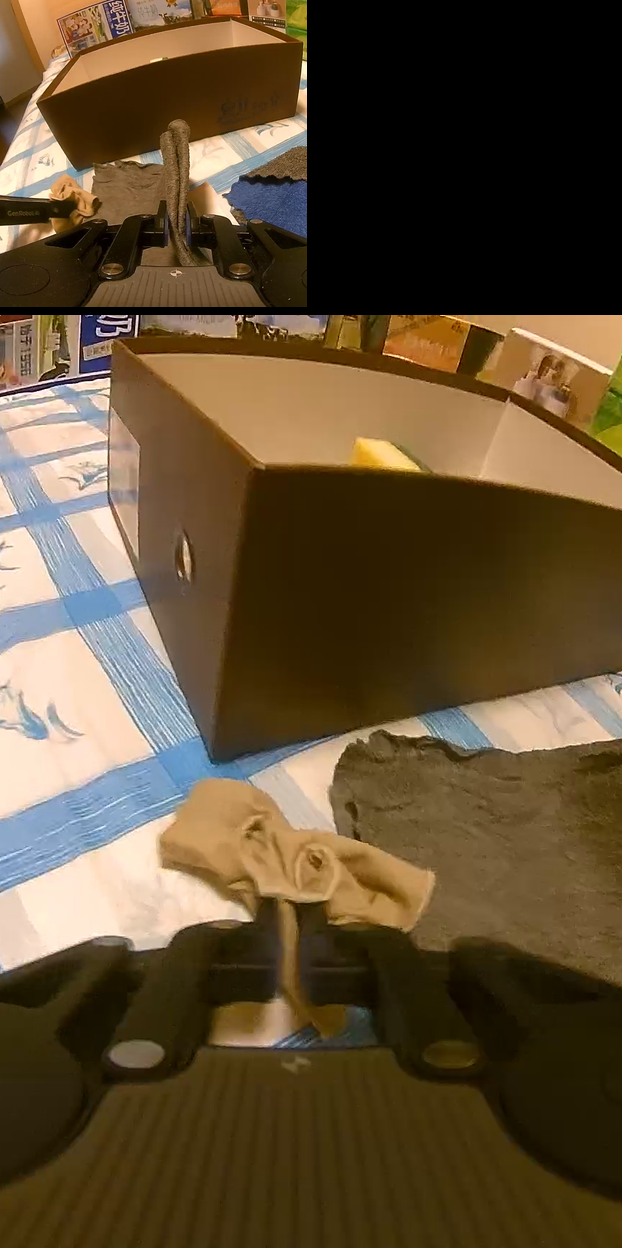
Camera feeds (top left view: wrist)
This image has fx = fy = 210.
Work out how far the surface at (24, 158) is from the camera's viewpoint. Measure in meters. About 0.38 m from the camera.
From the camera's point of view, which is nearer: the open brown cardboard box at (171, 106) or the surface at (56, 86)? The nearer one is the open brown cardboard box at (171, 106).
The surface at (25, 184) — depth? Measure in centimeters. I'd estimate 32 cm.
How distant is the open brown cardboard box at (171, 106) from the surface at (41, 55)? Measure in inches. Close to 65 in.
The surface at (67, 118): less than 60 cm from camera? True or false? True.
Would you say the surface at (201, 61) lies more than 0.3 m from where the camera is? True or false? False.
